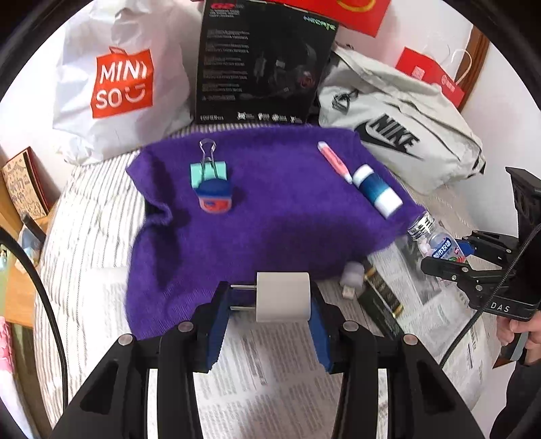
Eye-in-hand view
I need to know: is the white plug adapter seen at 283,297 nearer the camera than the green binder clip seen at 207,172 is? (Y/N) Y
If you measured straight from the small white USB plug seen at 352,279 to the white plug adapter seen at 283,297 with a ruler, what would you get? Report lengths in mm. About 112 millimetres apart.
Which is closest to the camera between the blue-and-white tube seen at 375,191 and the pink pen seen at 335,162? The blue-and-white tube, I think.
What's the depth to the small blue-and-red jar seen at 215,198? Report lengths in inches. The depth is 7.6 inches.
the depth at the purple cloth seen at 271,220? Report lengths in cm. Close to 22.3 centimetres.
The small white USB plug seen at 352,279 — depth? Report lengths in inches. It's 7.3 inches away.
